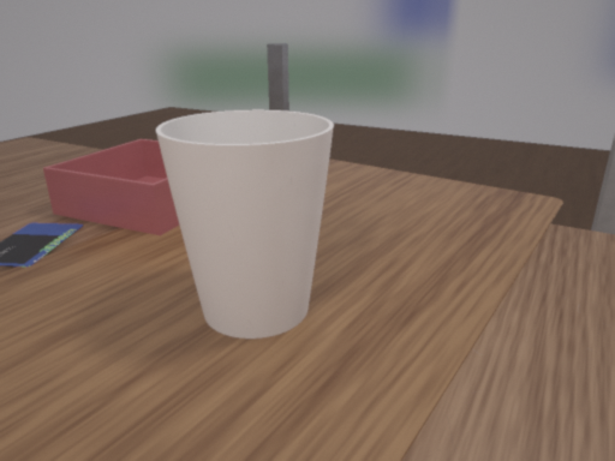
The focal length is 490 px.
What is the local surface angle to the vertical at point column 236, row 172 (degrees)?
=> About 6 degrees
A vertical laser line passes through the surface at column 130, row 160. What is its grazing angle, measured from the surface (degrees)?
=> About 0 degrees
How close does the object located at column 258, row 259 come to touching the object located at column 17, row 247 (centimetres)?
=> About 15.9 centimetres
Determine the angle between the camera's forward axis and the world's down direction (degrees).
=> About 67 degrees
